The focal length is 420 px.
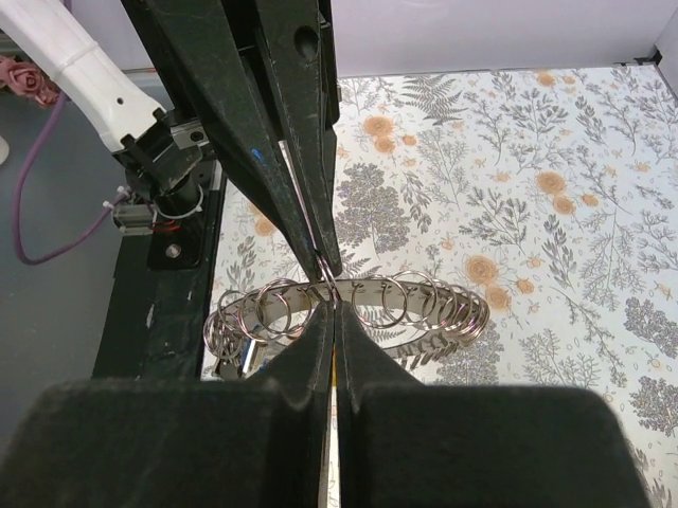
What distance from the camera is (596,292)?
0.496 m

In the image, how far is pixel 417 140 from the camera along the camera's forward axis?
2.063 feet

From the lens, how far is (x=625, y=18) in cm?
69.2

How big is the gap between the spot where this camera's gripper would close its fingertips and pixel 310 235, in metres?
0.029

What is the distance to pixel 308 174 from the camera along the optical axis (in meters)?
0.143

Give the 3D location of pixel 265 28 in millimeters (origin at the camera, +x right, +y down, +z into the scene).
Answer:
(-23, -72, 128)

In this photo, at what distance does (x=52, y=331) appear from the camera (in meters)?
0.498

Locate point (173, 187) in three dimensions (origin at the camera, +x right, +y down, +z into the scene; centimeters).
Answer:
(-19.1, -8.1, 47.7)

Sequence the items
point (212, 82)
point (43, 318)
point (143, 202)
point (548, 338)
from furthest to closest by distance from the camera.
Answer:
point (143, 202), point (43, 318), point (548, 338), point (212, 82)

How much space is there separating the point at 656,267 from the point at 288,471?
610 mm

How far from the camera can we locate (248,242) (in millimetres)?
549

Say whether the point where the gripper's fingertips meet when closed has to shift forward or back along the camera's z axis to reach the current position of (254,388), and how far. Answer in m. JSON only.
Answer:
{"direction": "back", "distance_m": 0.113}

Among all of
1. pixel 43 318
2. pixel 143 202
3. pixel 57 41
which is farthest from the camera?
pixel 143 202

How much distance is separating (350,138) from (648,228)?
426 millimetres

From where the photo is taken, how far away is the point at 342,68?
75.8cm

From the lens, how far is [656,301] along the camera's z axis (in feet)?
1.602

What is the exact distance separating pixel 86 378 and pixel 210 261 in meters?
0.192

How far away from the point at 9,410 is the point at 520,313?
1.927 ft

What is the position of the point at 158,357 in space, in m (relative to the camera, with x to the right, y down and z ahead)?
(-0.209, 0.114, 0.479)

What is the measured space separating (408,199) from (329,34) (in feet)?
1.455

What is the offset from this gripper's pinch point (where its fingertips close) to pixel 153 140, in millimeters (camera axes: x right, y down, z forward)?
(-201, -148, 299)

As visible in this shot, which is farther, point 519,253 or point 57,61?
point 519,253

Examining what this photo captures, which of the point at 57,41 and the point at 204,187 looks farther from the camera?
the point at 204,187

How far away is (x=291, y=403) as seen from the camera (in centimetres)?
4.2

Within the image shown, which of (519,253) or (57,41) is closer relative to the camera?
(57,41)

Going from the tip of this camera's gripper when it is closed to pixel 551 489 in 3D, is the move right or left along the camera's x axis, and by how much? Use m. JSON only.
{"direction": "right", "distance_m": 0.016}

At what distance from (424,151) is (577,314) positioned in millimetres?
303
